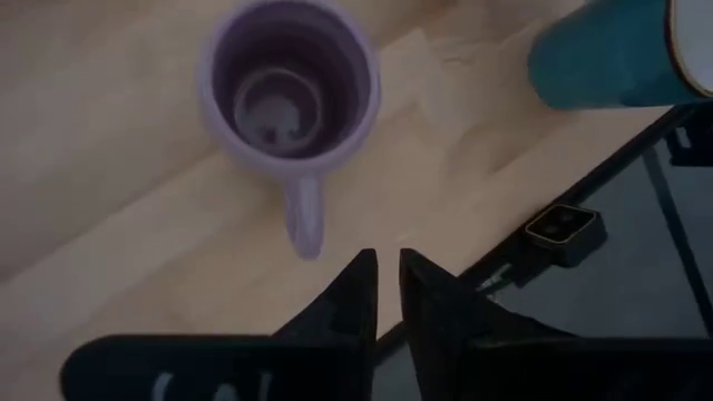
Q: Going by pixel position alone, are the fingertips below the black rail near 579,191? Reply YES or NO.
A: YES
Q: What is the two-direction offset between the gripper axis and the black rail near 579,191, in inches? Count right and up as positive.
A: [8.0, -2.0]
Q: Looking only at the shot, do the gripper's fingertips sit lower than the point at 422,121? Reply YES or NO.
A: YES
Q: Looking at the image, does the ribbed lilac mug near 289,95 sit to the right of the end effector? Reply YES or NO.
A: NO
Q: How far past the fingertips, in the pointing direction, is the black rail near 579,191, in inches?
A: 9.2
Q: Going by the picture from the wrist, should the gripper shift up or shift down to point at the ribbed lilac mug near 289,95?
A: up
